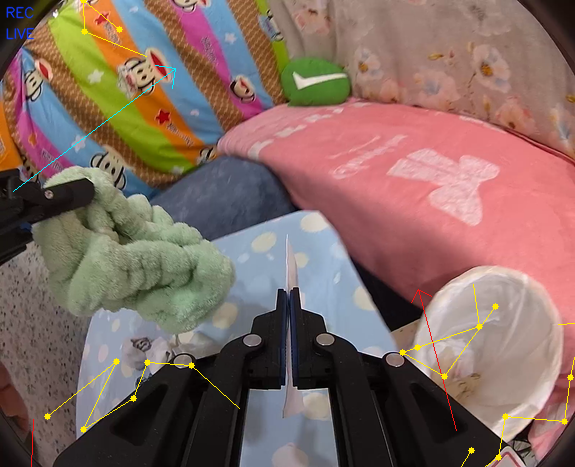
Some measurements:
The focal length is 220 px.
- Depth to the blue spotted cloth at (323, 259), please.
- about 365mm
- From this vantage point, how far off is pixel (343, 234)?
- about 532mm
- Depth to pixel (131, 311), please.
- about 387mm
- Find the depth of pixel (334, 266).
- about 348mm
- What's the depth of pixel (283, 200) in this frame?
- about 778mm
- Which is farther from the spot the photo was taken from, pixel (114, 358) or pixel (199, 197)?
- pixel (199, 197)
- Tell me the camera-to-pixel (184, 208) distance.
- about 673mm
